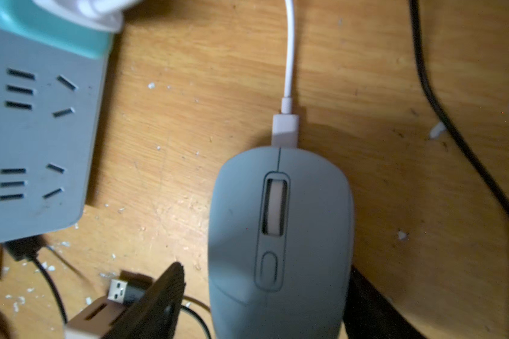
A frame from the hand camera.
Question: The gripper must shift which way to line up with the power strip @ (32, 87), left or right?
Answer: That's left.

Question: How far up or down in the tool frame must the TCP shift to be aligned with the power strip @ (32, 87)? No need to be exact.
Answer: You'd move 0.07 m up.

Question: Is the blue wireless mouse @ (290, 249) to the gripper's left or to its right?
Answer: Confirmed: right.

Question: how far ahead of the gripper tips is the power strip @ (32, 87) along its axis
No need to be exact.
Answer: Roughly 0.03 m.

